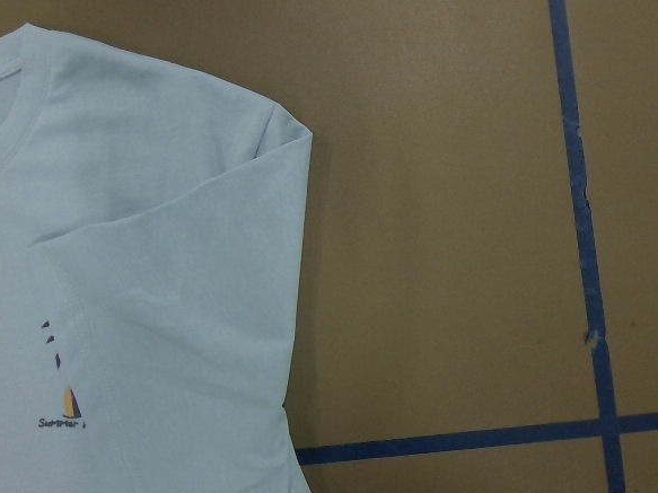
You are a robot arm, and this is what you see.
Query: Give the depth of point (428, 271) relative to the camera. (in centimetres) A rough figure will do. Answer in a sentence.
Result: The camera is separated from point (428, 271) by 31 cm.
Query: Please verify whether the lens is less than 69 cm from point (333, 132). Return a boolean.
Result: true
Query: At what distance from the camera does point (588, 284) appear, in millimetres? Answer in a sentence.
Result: The camera sees point (588, 284) at a depth of 301 mm.
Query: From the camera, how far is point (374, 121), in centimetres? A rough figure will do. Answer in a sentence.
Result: The camera sees point (374, 121) at a depth of 31 cm.
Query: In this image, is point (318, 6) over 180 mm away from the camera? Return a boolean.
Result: true
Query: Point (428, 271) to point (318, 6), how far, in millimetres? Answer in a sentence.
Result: From point (428, 271) to point (318, 6) it is 175 mm.
